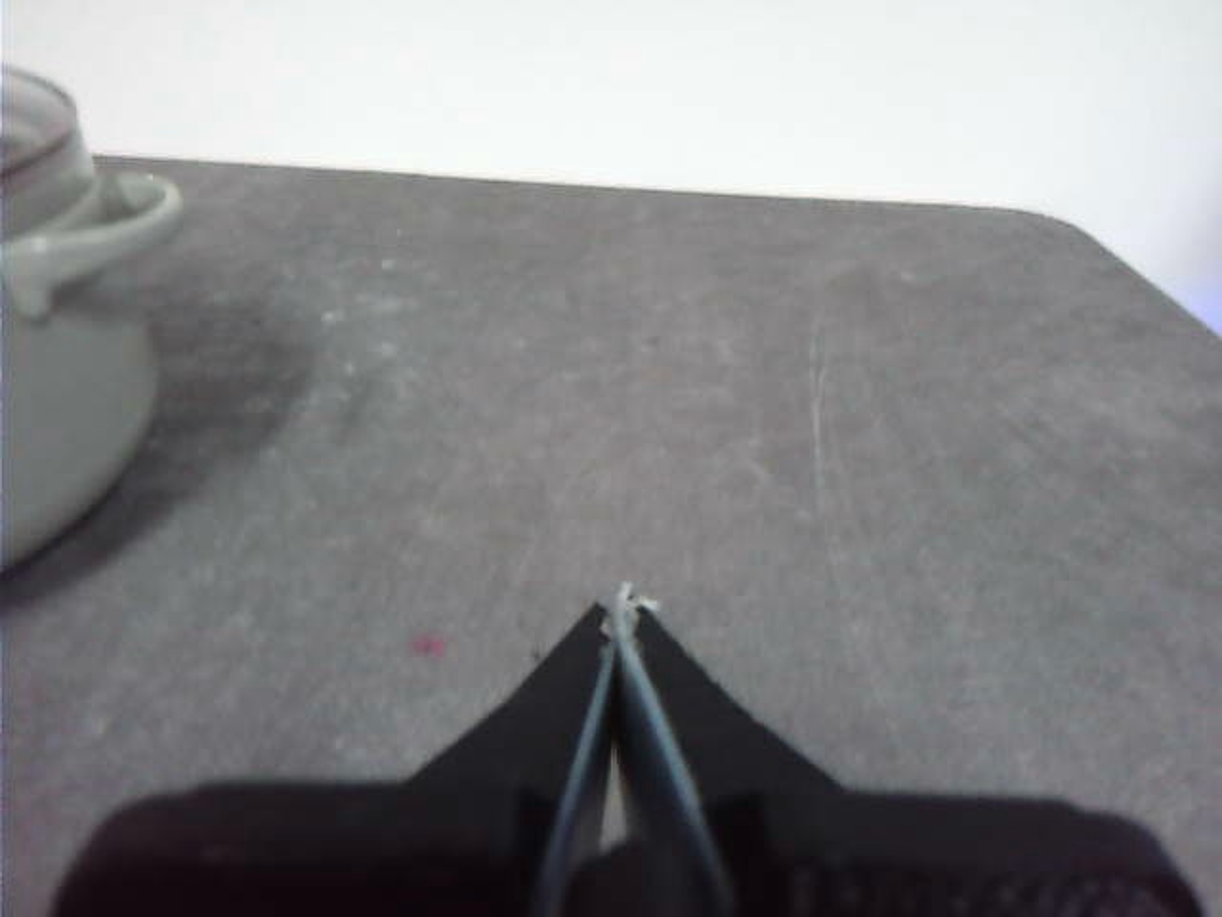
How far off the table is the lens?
22.7 cm.
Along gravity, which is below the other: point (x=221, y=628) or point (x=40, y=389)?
Point (x=221, y=628).
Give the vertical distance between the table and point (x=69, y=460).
4.3 cm.
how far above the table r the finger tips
13.4 cm.
